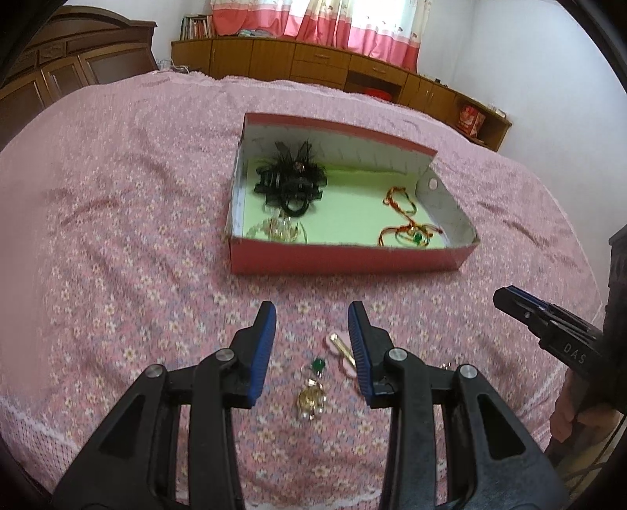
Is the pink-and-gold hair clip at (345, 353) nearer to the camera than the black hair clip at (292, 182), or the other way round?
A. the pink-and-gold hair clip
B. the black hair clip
A.
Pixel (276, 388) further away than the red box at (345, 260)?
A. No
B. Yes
A.
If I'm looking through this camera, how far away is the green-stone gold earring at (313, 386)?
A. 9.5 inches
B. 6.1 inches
B.
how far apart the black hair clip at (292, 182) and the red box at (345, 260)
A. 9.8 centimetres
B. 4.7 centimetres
A.
